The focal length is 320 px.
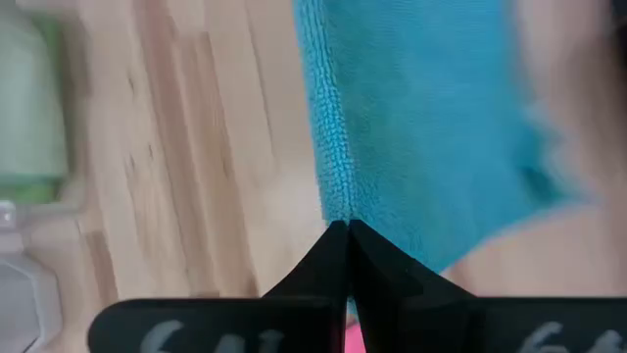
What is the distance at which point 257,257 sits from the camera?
31.6 centimetres

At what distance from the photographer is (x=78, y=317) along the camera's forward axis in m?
0.377

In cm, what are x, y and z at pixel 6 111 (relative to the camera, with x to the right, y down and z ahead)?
(-32.8, -7.2, 33.3)

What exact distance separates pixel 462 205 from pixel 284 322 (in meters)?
0.258

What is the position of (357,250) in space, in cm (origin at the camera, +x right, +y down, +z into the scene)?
(1.1, 2.0, 8.8)

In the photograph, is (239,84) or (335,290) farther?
(239,84)

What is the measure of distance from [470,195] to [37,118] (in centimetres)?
43.6

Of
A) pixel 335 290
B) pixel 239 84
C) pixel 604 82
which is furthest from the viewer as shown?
pixel 239 84

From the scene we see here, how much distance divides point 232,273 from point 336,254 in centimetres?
27.3

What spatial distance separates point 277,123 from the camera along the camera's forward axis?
30.5cm

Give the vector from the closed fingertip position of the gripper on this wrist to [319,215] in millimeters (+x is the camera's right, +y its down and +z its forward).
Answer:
(-7, 14, 189)

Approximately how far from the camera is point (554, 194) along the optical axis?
0.249 m

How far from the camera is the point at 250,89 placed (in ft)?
1.021

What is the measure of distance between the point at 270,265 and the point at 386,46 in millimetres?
225

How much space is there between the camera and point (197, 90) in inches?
12.81

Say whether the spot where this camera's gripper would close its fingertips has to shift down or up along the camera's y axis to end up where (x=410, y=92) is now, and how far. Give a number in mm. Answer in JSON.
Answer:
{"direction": "up", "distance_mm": 91}

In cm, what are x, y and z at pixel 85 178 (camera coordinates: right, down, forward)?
(-26.9, -0.1, 36.6)

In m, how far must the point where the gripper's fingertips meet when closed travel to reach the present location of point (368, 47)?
0.198

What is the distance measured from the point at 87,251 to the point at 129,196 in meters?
0.092

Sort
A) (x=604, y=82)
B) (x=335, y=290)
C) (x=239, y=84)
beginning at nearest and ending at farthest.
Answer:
(x=335, y=290) → (x=604, y=82) → (x=239, y=84)

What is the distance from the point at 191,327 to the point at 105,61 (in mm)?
416

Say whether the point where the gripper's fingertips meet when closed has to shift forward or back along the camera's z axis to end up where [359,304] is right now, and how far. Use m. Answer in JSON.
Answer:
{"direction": "back", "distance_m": 0.019}

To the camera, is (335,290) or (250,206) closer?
(335,290)

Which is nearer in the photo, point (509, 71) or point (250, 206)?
point (509, 71)

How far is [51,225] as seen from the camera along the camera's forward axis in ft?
1.254

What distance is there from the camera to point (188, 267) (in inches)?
13.24

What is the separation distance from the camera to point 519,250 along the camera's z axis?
10.14 inches
